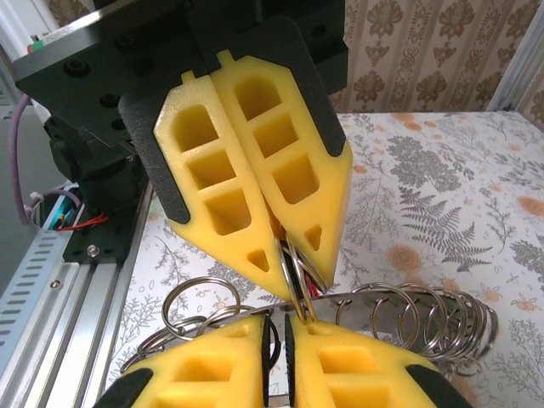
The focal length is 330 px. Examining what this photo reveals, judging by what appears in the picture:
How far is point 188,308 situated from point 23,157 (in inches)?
16.01

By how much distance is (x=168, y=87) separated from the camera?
0.286 ft

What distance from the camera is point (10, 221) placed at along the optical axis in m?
0.43

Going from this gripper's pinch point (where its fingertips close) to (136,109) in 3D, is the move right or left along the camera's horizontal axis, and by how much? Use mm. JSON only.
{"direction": "left", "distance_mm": 38}

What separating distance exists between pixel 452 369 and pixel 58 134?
0.44m

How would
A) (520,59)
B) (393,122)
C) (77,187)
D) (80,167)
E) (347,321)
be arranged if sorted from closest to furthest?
1. (347,321)
2. (80,167)
3. (77,187)
4. (393,122)
5. (520,59)

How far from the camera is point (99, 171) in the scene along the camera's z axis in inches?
14.79

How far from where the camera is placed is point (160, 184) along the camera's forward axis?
3.43 inches

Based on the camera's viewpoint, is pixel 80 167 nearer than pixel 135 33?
No

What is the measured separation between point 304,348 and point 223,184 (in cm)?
4.4

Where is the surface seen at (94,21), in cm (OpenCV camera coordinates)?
(-4.9, -5.0, 9.0)

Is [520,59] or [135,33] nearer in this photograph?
[135,33]

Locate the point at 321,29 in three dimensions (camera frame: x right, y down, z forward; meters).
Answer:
(0.017, -0.063, 0.119)

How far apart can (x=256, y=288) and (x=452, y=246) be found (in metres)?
0.25

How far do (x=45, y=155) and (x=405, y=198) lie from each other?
570mm

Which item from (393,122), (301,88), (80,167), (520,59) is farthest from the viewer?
(520,59)

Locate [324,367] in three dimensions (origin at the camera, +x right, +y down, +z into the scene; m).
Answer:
(0.011, 0.035, 0.070)

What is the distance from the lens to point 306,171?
3.57 inches

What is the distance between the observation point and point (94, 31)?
0.291 ft

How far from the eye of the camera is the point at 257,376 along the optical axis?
6.3cm

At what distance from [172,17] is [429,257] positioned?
1.308 feet

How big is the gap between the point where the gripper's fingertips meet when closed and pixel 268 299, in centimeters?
27.1

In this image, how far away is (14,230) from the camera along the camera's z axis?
0.42 metres

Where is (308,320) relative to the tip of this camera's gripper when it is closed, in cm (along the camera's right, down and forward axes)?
(0.7, -0.6, -1.0)

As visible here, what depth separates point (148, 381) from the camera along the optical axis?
0.06 metres

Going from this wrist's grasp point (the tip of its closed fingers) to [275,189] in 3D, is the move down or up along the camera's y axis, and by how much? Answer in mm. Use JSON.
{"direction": "up", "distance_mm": 39}

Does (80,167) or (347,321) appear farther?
(80,167)
